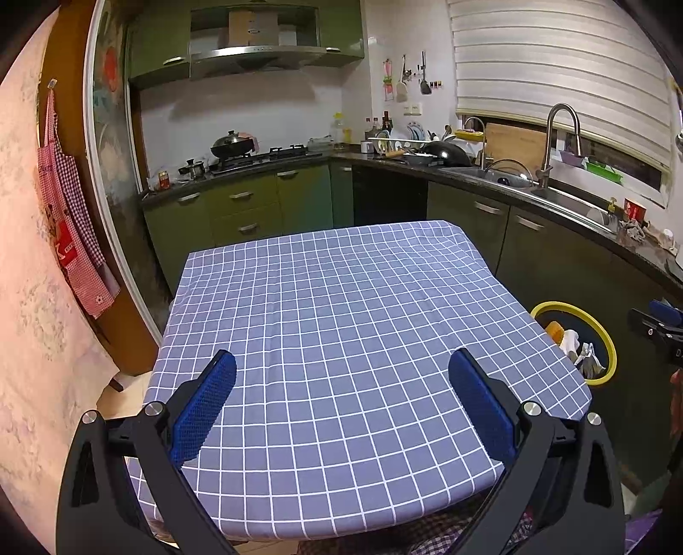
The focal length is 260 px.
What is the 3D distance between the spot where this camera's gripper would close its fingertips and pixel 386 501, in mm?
172

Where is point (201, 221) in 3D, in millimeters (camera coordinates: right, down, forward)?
(-844, -369, 1430)

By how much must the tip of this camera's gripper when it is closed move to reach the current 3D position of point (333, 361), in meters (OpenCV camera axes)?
(-0.007, 0.065, 0.191)

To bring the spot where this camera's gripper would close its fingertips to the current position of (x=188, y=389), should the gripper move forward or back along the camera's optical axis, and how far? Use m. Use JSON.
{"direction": "back", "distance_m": 0.052}

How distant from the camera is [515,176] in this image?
1.026 meters

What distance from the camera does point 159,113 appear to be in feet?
4.319

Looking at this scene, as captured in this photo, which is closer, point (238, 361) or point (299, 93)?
point (238, 361)

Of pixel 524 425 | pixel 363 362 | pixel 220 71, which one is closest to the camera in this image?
pixel 524 425

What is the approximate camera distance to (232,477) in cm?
19.0

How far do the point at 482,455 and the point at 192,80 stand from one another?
2360mm

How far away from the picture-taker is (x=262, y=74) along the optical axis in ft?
5.071

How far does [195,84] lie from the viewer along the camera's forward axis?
133.9 cm

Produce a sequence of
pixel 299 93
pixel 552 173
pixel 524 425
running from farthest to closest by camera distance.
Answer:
pixel 299 93 → pixel 552 173 → pixel 524 425

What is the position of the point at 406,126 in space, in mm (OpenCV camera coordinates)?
(469, -1071, 1544)

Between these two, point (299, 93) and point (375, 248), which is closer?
point (375, 248)

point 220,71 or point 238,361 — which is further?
point 220,71

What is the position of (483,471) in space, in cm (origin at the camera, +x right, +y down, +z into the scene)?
(14.1, 18.4, 17.6)

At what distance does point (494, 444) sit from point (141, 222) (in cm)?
174.0

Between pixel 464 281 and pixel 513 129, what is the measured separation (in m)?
1.230

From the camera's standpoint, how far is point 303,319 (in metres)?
0.391

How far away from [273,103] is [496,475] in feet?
7.733

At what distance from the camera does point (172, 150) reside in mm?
1508

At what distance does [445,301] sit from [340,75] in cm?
238.7

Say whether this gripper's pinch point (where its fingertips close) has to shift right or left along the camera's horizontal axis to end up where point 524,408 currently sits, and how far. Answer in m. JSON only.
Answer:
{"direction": "right", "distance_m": 0.060}

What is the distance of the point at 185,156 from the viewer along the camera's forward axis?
157.2cm

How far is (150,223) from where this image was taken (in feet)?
4.133

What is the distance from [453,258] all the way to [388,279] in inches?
6.72
